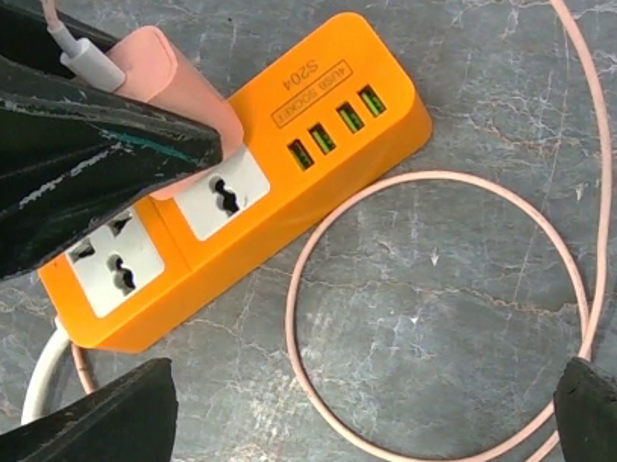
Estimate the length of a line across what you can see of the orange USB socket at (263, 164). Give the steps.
Real size ≈ 15.6 cm
Opposite edges: (60, 314), (399, 65)
Size in the image = √((399 - 60)² + (314 - 65)²) = 421 px
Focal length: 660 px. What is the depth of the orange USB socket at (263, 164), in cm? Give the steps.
Depth = focal length · real size / size in the image = 660 · 15.6 / 421 = 24.5 cm
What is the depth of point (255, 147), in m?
0.235
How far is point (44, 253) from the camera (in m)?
0.194
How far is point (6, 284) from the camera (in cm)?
29.4
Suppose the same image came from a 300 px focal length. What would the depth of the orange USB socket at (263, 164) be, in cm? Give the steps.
Depth = focal length · real size / size in the image = 300 · 15.6 / 421 = 11.1 cm
